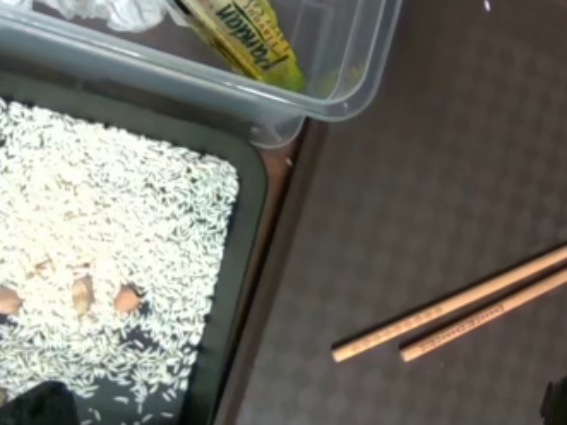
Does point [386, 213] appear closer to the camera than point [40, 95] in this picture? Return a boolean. false
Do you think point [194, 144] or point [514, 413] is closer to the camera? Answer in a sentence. Point [194, 144] sits closer.
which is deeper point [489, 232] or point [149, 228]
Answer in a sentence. Point [489, 232] is the farther one.
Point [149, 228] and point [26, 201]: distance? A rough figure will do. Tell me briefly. 6 cm
